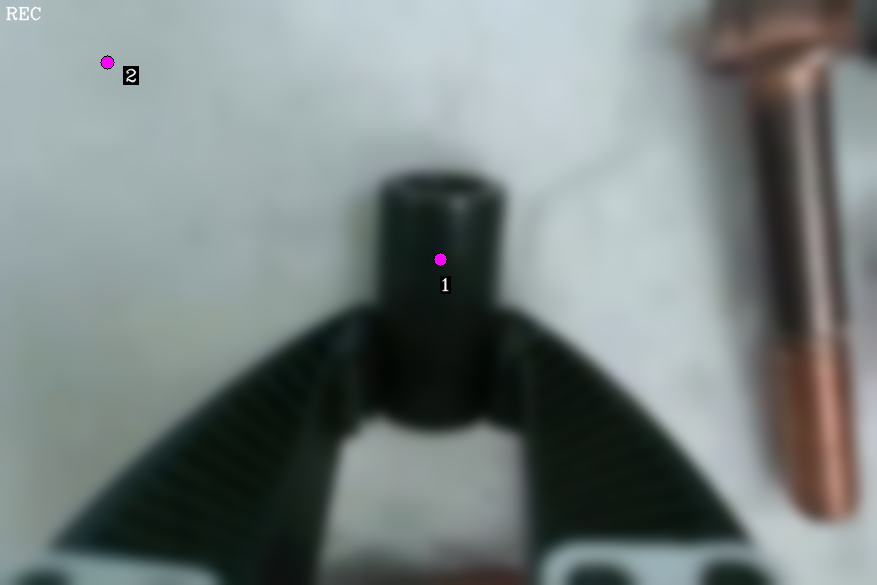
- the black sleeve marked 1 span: 41 mm
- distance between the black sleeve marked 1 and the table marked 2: 65 mm
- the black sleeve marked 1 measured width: 19 mm
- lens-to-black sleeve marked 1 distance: 119 mm
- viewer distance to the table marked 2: 133 mm
